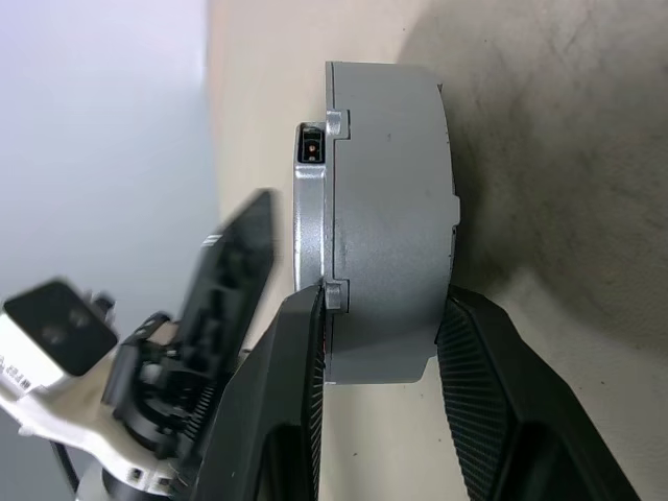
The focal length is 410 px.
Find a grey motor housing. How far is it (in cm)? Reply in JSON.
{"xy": [377, 203], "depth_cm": 8.2}
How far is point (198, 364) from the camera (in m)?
0.150
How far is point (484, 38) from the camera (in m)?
0.104
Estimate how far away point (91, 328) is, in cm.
17.5
